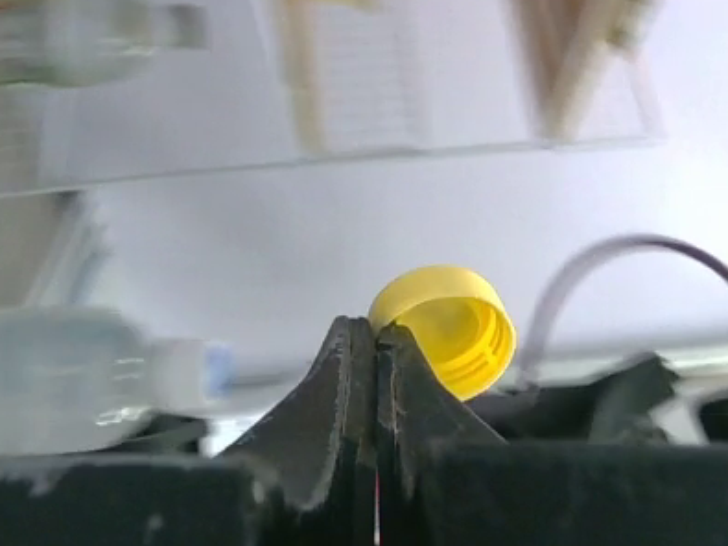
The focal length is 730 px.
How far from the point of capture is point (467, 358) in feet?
0.511

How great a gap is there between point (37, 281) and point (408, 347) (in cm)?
58.5

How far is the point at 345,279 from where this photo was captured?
834 mm

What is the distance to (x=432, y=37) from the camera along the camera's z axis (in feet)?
2.111

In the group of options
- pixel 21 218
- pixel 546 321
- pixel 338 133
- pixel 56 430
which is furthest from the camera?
pixel 546 321

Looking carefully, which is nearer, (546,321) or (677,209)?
(677,209)

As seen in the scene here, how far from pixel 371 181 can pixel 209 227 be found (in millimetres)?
181

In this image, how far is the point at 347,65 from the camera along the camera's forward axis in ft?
1.671

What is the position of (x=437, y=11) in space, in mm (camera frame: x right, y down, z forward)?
(65, -231, 628)

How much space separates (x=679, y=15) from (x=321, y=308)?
49.1cm

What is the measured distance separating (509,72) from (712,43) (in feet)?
0.639

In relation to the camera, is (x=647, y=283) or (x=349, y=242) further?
(x=647, y=283)

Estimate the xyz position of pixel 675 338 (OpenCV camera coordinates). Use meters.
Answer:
(0.405, 0.085, 0.930)

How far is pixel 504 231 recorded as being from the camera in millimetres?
799

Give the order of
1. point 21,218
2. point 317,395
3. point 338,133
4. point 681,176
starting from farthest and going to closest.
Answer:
point 681,176 > point 21,218 > point 338,133 > point 317,395

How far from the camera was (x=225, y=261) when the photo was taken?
31.77 inches

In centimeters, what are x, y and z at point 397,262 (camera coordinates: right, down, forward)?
(3.8, -1.2, 82.0)

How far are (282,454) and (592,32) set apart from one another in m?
0.355

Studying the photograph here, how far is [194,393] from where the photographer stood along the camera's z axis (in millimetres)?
312

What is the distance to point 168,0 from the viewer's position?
0.613 meters

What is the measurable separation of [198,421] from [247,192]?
0.981 ft

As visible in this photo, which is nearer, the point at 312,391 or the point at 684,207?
the point at 312,391

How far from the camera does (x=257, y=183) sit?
29.23 inches
